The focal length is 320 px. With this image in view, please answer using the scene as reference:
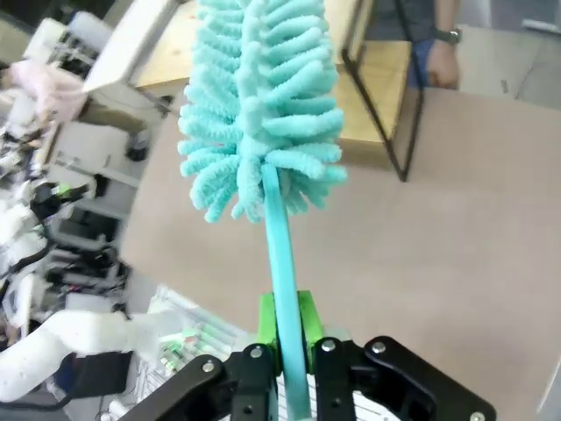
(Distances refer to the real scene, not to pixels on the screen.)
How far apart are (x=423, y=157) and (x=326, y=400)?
0.563 meters

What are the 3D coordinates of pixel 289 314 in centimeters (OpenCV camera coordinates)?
(0.3, 3.7, 11.5)

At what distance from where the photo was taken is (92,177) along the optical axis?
2562 mm

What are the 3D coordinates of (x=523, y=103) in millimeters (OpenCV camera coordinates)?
(474, -221, 458)

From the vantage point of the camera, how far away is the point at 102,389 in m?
1.831

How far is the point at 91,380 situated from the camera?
175.4cm

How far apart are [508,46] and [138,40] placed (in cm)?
198.6

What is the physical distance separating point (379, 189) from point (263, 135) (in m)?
0.501

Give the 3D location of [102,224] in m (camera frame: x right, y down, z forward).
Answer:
(-1.532, 0.061, 2.413)

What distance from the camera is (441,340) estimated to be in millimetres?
463

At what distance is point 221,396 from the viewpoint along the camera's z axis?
89 millimetres

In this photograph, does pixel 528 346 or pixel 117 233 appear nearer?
pixel 528 346

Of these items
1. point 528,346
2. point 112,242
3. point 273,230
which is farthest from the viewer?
point 112,242

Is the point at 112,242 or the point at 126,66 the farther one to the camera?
the point at 112,242

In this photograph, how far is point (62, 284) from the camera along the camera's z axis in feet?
6.347

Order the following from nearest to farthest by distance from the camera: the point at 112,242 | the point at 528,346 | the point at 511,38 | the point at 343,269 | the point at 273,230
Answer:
the point at 273,230 < the point at 528,346 < the point at 343,269 < the point at 511,38 < the point at 112,242

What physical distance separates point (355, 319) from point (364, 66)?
446mm

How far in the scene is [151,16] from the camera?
1441mm

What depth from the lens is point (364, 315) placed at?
0.544 m

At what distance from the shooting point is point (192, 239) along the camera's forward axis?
2.622 feet

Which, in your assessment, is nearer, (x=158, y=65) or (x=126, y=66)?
(x=158, y=65)

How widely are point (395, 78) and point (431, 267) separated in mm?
321

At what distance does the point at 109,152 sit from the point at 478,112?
3114 millimetres
